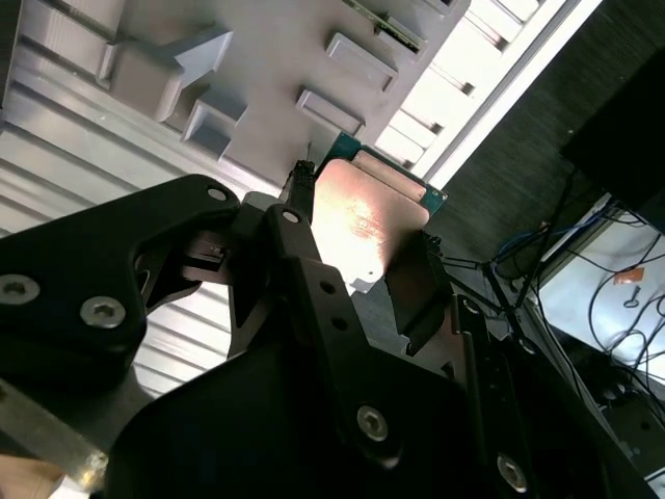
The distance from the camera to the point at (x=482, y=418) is 7.4 cm.
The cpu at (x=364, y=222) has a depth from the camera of 14.7 cm.
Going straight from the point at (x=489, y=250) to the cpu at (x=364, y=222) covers 139.4 cm.
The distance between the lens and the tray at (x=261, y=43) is 31.4 cm.
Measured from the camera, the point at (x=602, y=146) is 108.3 cm away.
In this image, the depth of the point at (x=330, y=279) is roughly 8.8 cm.
